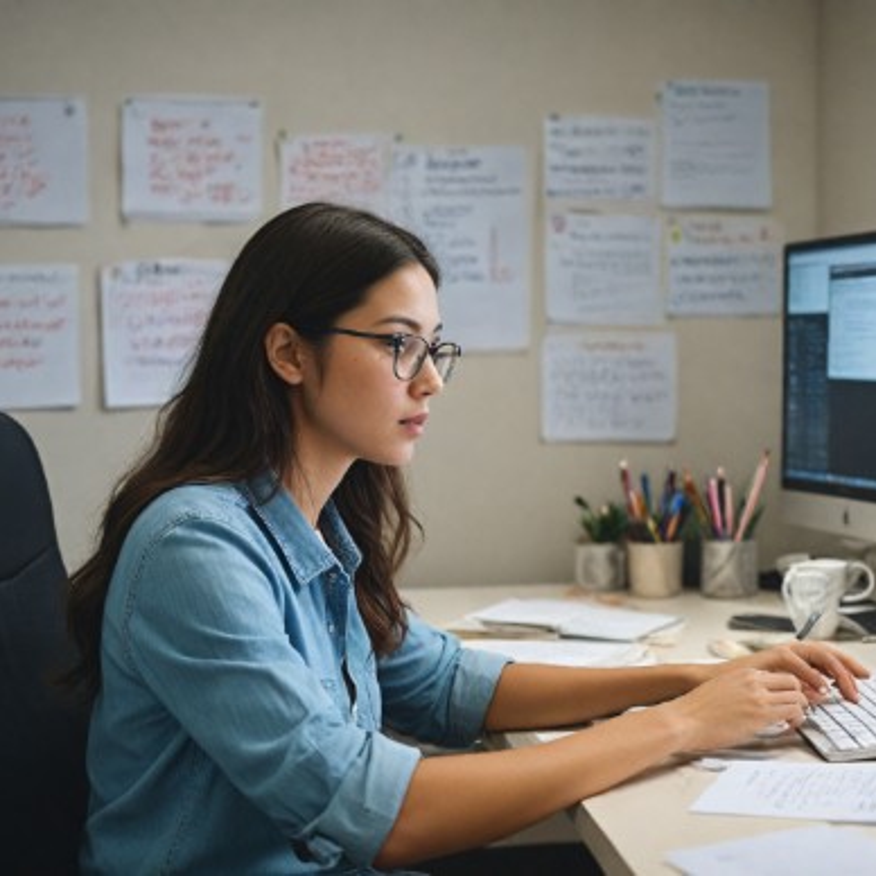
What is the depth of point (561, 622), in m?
2.33
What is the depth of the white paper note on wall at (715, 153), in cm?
299.8
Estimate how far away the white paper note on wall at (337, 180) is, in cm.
289.8
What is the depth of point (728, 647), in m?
2.00
